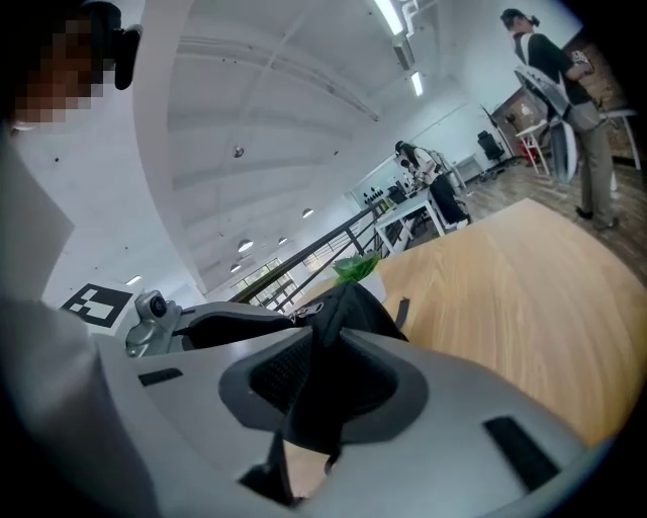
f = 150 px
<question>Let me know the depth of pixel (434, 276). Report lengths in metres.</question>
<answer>0.341 metres</answer>
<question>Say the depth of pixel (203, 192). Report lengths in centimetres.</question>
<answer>296.7 centimetres</answer>
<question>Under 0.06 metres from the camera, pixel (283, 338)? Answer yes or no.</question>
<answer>no</answer>
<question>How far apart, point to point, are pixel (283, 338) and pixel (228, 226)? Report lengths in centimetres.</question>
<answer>577.6 centimetres</answer>
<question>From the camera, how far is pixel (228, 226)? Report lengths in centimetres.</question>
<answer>471.7 centimetres</answer>
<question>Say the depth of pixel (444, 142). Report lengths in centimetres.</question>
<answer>319.9 centimetres</answer>
